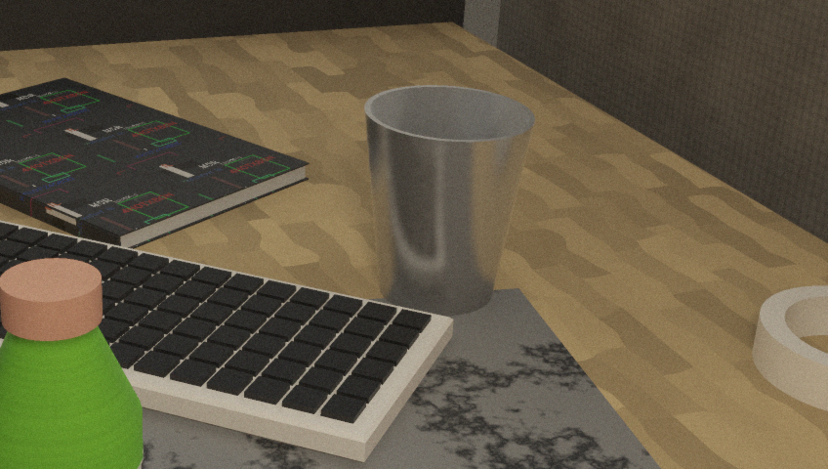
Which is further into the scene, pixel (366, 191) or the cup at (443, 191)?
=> The more distant is pixel (366, 191).
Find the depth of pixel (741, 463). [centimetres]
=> Depth: 63.7 centimetres.
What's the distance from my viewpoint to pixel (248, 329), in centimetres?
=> Maybe 69.0 centimetres.
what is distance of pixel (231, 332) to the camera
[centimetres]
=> Roughly 68.4 centimetres.
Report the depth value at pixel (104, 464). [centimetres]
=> Close to 42.2 centimetres.
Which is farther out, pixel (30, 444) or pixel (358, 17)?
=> Pixel (358, 17), I'd say.
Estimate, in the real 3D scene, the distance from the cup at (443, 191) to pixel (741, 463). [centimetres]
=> Somewhere around 20.1 centimetres.
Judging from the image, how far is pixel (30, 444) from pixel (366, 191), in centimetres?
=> About 51.2 centimetres apart.
